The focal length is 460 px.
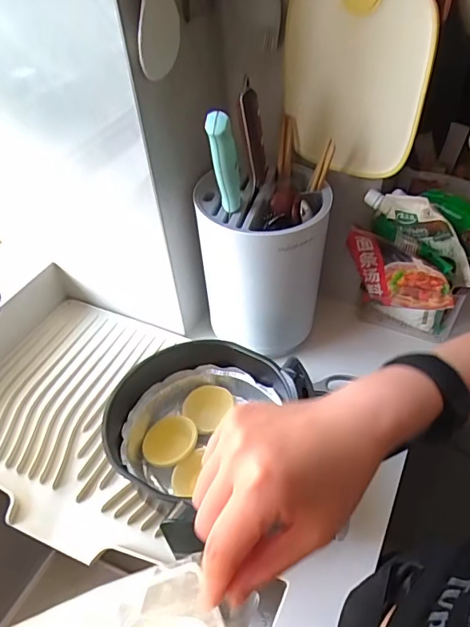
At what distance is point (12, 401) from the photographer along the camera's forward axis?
678mm

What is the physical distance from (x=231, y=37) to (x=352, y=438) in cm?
51.4

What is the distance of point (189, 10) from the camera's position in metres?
0.51

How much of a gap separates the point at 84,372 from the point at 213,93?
1.403ft

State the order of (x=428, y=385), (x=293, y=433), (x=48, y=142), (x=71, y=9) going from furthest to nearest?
(x=48, y=142) → (x=71, y=9) → (x=428, y=385) → (x=293, y=433)

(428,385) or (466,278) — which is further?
(466,278)

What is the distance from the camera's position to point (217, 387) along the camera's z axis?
61.7cm

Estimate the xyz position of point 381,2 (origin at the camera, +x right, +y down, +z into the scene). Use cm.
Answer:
(14.7, -30.4, 48.5)

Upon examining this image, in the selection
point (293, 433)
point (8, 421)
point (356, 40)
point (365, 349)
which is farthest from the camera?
point (365, 349)

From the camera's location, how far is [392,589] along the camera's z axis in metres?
0.36

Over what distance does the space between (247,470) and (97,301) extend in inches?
24.79

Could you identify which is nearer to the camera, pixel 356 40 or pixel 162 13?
pixel 162 13

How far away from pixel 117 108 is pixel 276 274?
0.831 ft

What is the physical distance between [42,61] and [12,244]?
340 millimetres

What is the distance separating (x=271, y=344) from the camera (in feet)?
2.26

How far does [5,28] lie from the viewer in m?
0.52

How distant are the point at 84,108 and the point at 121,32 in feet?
0.36

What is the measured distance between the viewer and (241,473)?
0.717 ft

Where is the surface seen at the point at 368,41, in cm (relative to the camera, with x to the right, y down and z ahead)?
(14.9, -29.8, 53.8)

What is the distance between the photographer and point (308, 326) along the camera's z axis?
697 mm

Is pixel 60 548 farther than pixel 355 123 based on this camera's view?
No

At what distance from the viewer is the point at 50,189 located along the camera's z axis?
0.66 metres

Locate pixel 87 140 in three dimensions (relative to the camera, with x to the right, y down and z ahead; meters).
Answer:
(-0.169, -0.197, 0.577)
